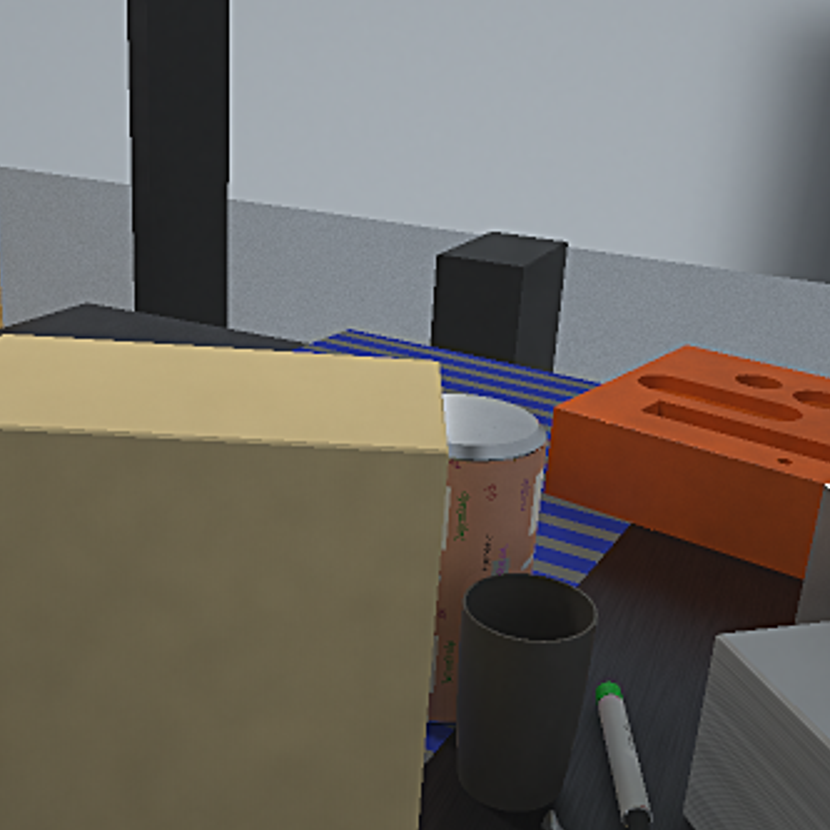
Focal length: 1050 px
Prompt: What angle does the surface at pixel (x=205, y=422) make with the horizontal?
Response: 0 degrees.

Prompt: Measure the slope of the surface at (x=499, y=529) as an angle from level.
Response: 90 degrees.

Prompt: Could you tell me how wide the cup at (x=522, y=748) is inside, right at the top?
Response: 4.6 cm.

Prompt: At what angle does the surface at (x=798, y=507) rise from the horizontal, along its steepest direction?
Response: 90 degrees.

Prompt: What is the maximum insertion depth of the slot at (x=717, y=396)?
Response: 1.0 cm.

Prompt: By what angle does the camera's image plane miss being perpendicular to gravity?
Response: 70 degrees.

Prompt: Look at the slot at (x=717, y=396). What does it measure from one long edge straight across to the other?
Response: 3.8 cm.

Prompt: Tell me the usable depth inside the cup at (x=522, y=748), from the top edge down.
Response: 6.9 cm.

